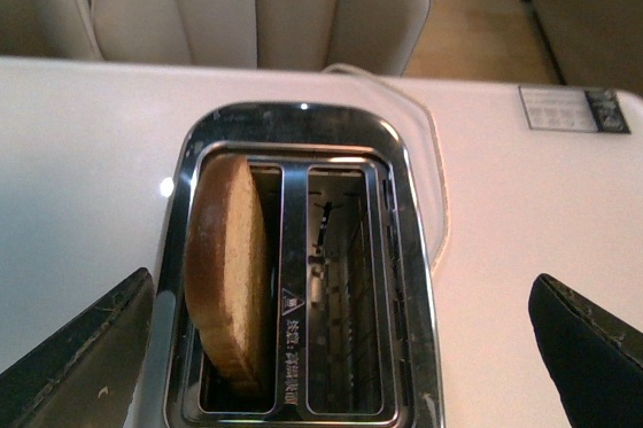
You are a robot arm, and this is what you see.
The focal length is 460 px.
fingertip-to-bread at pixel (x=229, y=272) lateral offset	4.4 centimeters to the left
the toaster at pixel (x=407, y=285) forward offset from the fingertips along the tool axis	11.9 centimeters
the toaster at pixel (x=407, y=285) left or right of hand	right
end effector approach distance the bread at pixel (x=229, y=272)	9.3 centimeters
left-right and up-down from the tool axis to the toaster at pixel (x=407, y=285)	5.0 centimeters to the right / 10.8 centimeters down
